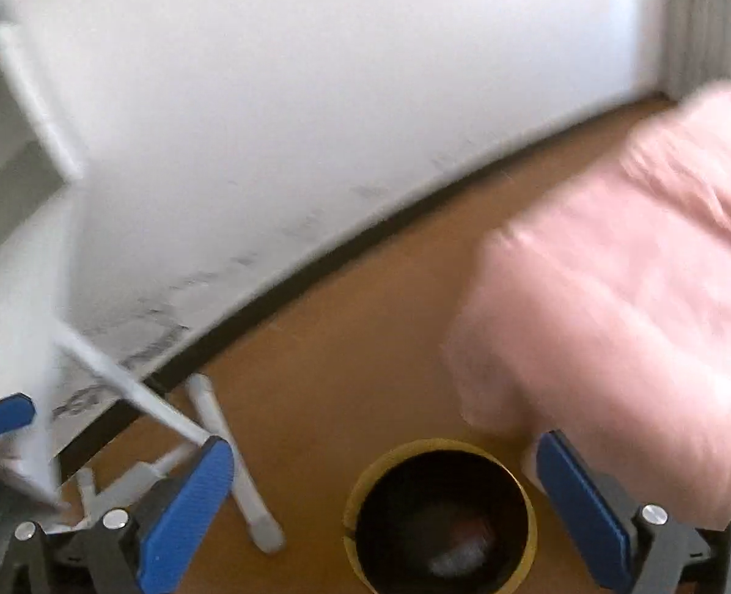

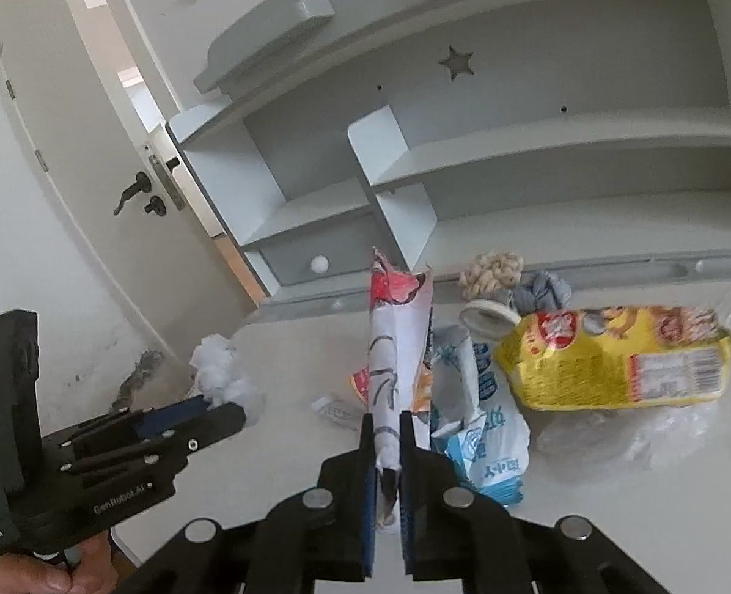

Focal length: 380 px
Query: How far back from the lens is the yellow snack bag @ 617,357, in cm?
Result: about 17.6 cm
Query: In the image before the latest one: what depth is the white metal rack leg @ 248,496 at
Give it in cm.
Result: about 69.9 cm
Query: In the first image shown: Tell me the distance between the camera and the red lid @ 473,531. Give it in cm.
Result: about 54.3 cm
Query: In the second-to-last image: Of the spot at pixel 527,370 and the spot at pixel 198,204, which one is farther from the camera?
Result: the spot at pixel 198,204
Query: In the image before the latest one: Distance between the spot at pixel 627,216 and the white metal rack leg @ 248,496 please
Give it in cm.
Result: about 87.9 cm
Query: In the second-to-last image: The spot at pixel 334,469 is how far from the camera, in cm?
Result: about 72.6 cm
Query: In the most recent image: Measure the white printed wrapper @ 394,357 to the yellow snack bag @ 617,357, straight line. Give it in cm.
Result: about 14.1 cm
